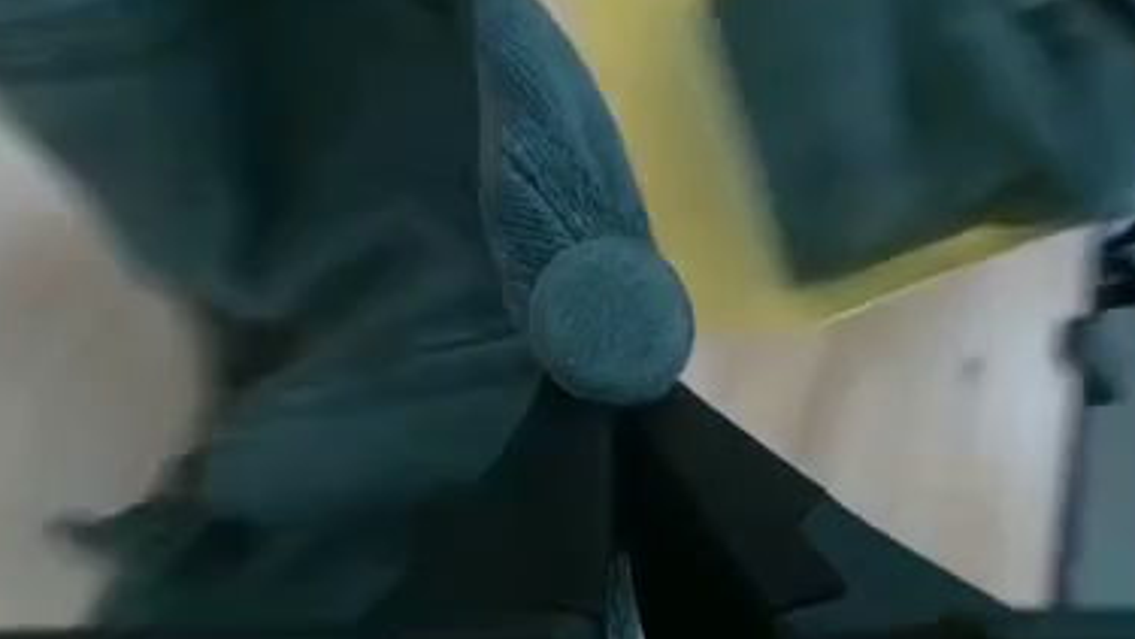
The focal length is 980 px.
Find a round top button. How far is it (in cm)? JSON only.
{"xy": [612, 322], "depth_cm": 9.7}
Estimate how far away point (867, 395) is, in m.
0.447
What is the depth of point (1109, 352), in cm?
55.0
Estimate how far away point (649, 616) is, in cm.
8.8
